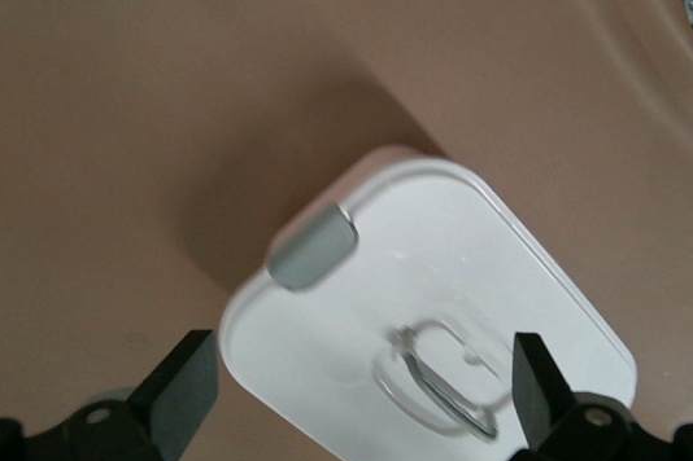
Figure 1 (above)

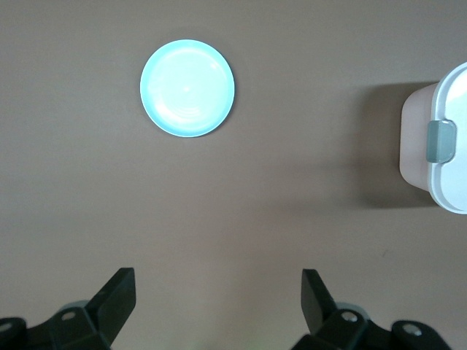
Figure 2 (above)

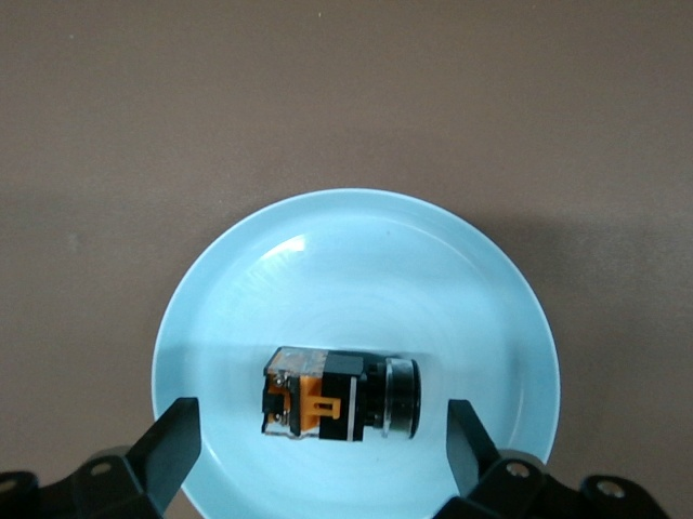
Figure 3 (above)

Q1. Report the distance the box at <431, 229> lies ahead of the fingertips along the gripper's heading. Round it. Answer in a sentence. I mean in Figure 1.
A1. The forward offset of the box at <431, 229> from the gripper's fingertips along the gripper's axis is 19 cm.

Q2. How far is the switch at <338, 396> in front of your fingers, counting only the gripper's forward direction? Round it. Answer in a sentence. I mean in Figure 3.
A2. Counting only the direction the gripper points, the switch at <338, 396> is ahead of the jaw tips by 1 cm.

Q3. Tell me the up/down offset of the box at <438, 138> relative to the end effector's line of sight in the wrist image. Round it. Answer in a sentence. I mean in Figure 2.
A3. In the gripper's frame, the box at <438, 138> sits relative to its pointing line, up or down, at 10 cm up.

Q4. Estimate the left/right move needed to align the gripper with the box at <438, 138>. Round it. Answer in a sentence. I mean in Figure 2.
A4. I need to move sideways to line up with the box at <438, 138>, and the move is 32 cm right.

